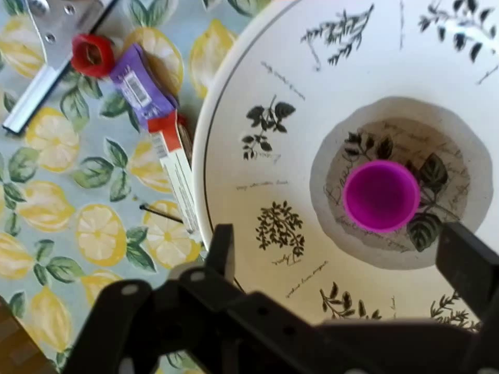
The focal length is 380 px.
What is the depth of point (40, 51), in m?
0.42
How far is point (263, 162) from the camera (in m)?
0.35
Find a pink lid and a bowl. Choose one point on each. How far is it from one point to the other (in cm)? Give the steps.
Pink lid: at (381, 196), depth ≈ 32.4 cm
Bowl: at (295, 171), depth ≈ 35.3 cm
Difference in the image plane ≈ 7.4 cm
Depth difference = 35.3 - 32.4 = 2.9 cm
Distance = √(difference in the image plane² + depth difference²) = √(7.4² + 2.9²) = 7.9 cm
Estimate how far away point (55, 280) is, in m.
0.50
